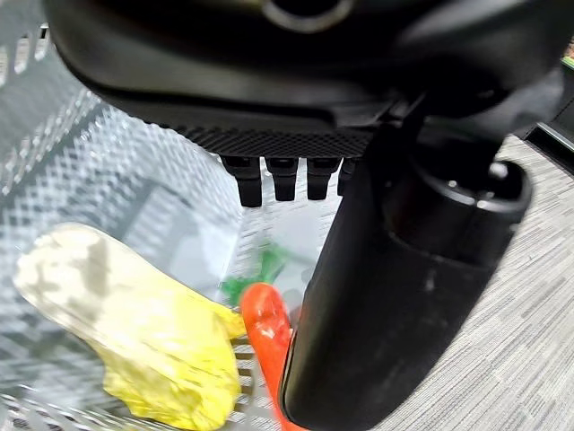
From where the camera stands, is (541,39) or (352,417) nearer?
(541,39)

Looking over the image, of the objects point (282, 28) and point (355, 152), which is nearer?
point (282, 28)

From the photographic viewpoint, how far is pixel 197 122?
0.212 ft

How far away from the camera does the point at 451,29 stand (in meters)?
0.04

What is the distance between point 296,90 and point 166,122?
0.03m

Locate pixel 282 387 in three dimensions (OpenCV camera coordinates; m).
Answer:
(-0.007, 0.054, 0.091)

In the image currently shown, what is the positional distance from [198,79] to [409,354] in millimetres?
76

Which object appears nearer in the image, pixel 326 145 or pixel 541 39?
pixel 541 39

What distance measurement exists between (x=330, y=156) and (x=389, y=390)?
0.07 m

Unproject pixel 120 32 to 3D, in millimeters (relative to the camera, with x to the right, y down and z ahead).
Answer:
(-29, -31, 43)

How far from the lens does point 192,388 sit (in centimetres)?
21.3

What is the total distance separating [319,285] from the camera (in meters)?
0.07

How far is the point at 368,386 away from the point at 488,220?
2.07 inches

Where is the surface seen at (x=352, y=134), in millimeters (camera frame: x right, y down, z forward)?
(12, -22, 66)

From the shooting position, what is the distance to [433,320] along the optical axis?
61mm

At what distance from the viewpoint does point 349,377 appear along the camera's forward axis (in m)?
0.07

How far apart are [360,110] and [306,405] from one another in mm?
82

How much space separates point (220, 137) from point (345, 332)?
0.06 m

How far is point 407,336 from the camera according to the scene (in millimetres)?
64

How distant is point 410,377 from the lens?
0.235 ft

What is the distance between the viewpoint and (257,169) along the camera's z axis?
0.424 ft
